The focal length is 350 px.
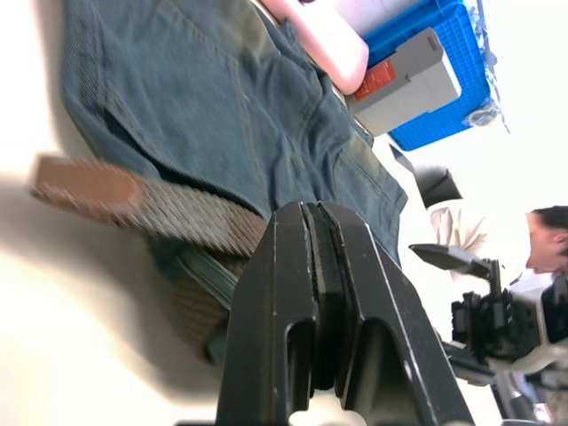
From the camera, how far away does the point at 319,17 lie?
0.555 m

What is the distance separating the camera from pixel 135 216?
0.121m

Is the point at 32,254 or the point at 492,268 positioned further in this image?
the point at 492,268

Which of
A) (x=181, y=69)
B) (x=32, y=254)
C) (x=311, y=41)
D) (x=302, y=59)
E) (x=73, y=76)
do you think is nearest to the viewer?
(x=32, y=254)

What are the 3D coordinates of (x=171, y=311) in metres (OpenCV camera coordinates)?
(-0.056, 0.051, 0.176)

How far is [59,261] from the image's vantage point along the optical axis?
143 mm

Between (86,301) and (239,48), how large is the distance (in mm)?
263

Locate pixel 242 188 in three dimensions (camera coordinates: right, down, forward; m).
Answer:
(-0.029, -0.016, 0.250)

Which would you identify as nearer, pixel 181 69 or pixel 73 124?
pixel 73 124

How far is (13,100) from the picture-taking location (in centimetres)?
15.3

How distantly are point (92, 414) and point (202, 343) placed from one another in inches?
2.09

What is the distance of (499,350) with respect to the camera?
0.281m

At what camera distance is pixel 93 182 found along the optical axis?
117 millimetres

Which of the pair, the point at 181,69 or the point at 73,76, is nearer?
the point at 73,76

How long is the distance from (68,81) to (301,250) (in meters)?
0.170

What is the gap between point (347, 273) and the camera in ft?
0.206

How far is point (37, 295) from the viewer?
0.133m

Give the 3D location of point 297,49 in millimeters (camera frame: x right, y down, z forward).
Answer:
(19, -203, 436)

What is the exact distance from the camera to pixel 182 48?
0.849 ft

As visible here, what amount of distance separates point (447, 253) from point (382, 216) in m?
0.175

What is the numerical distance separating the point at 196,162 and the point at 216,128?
44 mm

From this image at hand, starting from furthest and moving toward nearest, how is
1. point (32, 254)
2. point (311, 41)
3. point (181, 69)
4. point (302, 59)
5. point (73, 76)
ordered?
point (311, 41) > point (302, 59) > point (181, 69) > point (73, 76) > point (32, 254)
